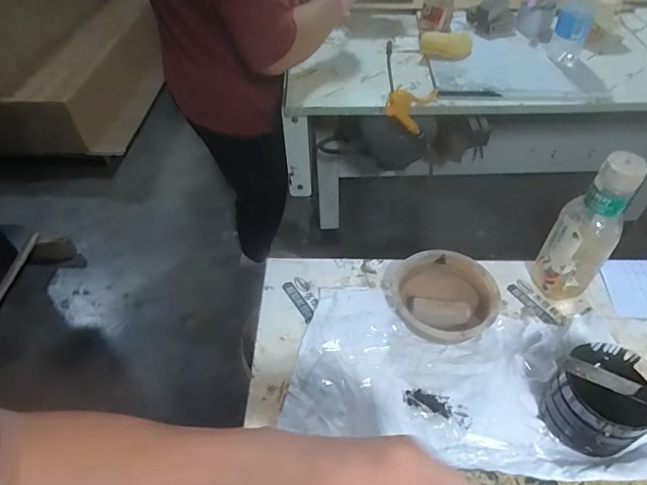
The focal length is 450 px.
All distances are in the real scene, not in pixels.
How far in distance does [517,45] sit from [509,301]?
28.00 inches

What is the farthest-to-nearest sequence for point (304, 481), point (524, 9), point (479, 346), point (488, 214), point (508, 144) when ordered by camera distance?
1. point (488, 214)
2. point (508, 144)
3. point (524, 9)
4. point (479, 346)
5. point (304, 481)

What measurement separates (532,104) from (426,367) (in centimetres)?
63.3

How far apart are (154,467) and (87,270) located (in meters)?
1.977

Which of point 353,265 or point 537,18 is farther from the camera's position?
point 537,18

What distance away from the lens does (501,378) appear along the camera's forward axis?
0.510m

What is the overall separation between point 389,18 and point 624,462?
1.074 m

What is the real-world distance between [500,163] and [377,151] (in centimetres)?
68.1

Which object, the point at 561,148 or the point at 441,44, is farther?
the point at 561,148

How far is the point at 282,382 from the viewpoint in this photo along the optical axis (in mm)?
522

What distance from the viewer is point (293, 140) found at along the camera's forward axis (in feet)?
3.248

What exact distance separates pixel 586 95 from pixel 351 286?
2.140 feet

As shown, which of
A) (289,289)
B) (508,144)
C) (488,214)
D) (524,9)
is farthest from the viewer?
(488,214)

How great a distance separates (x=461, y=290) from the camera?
59.2 cm

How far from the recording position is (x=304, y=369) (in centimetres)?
52.8

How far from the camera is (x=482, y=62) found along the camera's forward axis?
974mm

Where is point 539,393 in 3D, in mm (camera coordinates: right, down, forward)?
(244, 171, 499)

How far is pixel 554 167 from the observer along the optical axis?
1.563 meters

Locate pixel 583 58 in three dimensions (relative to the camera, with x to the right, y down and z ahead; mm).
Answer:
(573, -406, 972)

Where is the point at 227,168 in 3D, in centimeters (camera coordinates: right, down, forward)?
(-35.1, -27.1, 166.4)

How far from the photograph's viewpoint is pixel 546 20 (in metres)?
1.014

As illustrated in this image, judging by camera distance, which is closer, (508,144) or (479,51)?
(479,51)

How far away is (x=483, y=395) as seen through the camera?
501mm
